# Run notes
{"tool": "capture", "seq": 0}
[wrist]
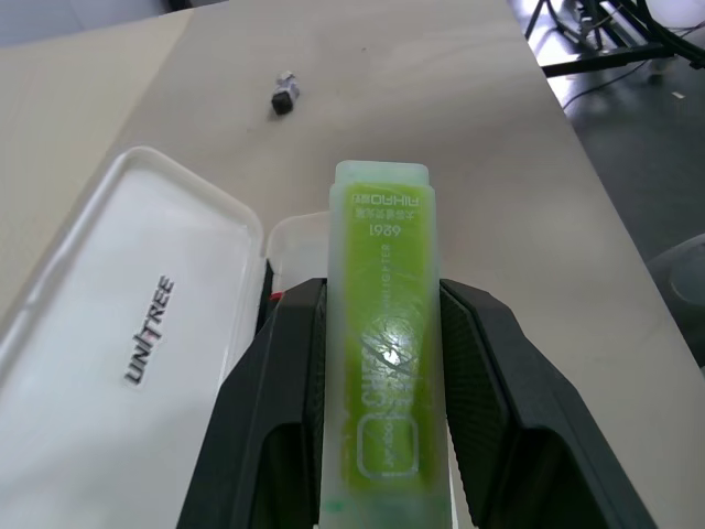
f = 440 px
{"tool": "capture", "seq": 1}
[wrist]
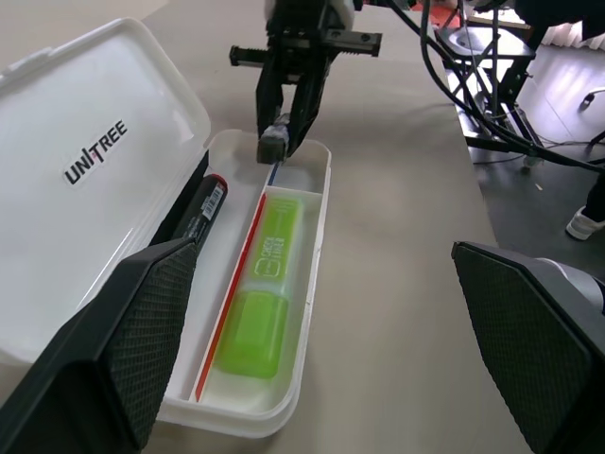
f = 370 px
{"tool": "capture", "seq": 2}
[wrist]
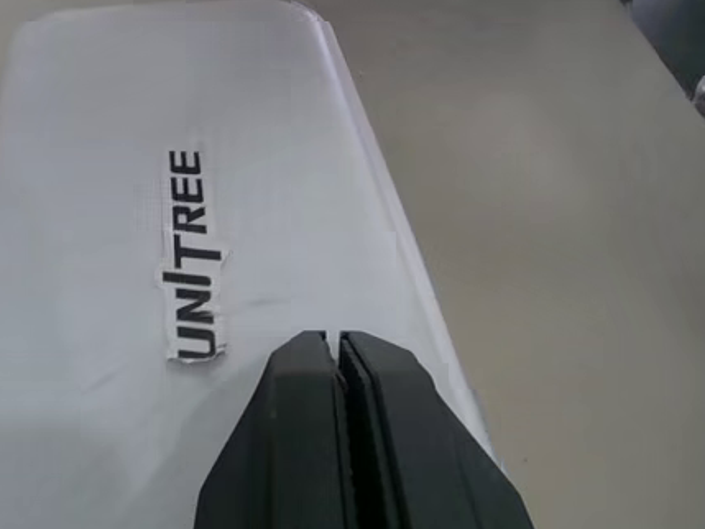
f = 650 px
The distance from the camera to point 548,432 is 4 inches.
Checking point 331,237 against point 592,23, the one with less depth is point 331,237.
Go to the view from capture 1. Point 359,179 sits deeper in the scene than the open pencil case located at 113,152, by 3 inches.
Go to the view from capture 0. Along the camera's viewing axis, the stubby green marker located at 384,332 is 4 inches out.
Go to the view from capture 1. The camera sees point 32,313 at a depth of 6 inches.
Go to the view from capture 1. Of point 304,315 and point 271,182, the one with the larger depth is point 271,182.
